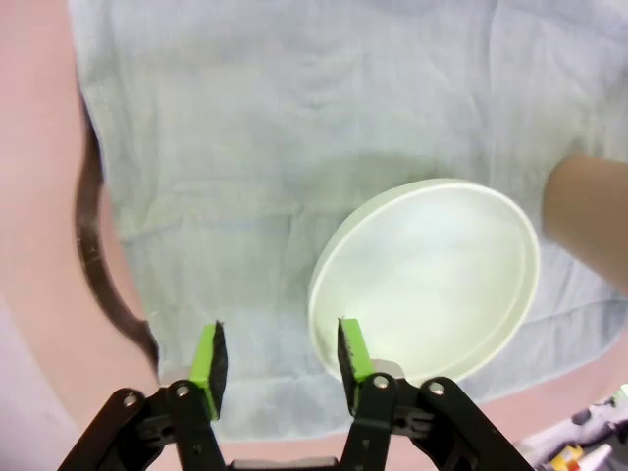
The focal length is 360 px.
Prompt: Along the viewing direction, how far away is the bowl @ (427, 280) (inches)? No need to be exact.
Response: Roughly 7 in.

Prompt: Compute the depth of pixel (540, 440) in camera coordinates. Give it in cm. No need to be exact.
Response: I'd say 63 cm.

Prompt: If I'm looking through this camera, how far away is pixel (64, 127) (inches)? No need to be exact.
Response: Maybe 6 in.

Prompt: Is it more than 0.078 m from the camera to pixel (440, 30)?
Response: yep

